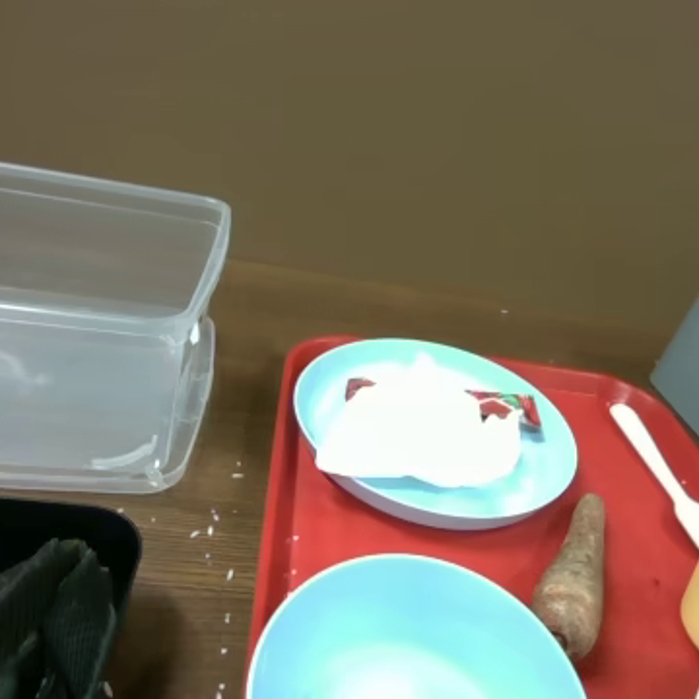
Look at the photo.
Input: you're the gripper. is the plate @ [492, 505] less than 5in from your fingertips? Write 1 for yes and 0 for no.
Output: 0
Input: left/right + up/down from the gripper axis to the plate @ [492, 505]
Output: 1.9in to the right, 6.7in down
